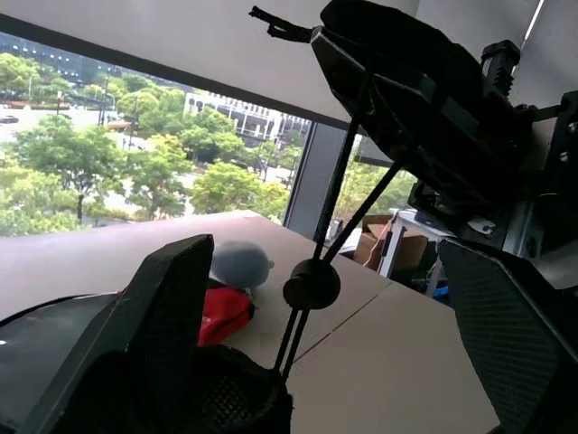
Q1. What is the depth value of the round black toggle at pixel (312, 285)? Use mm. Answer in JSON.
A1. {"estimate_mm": 115}

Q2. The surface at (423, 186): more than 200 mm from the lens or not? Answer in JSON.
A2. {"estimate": false}

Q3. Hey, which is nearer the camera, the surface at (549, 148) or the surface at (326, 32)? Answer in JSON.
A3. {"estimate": "surface at (326, 32)"}

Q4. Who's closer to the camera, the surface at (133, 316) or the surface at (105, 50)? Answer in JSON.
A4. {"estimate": "surface at (133, 316)"}

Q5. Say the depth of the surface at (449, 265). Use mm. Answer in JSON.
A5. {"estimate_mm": 99}

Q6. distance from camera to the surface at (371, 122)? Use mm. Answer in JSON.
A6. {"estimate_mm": 113}

